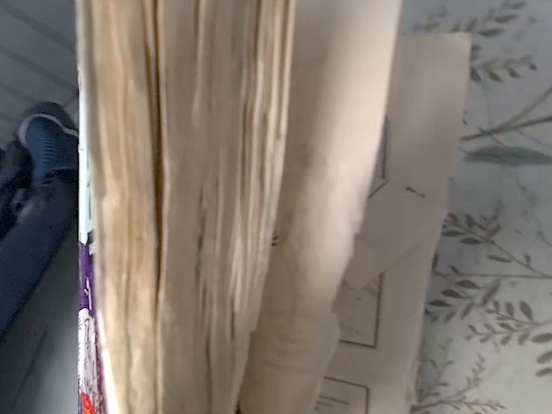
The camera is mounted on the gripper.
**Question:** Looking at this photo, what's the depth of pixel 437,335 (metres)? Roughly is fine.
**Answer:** That's 0.22 metres.

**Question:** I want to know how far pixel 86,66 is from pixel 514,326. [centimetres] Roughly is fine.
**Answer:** Close to 20 centimetres.

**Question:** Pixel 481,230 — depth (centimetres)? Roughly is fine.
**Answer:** Approximately 23 centimetres.

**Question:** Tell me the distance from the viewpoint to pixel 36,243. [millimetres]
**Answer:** That's 273 millimetres.

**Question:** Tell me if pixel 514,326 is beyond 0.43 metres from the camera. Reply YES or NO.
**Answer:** NO

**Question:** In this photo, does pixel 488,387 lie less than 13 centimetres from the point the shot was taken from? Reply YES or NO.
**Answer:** NO

